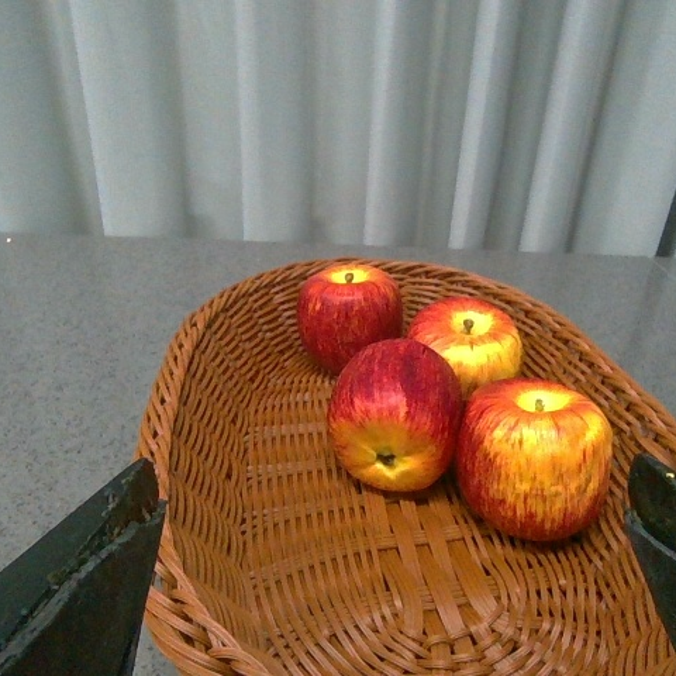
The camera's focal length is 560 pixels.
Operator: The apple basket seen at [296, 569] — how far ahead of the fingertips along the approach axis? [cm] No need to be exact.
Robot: 9 centimeters
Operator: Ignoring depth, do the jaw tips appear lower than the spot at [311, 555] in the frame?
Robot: no
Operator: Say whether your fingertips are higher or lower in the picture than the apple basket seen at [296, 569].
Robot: higher
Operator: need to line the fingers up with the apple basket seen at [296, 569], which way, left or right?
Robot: left
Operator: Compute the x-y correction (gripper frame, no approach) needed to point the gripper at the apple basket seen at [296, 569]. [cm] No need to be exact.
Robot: left by 2 centimeters, then down by 14 centimeters
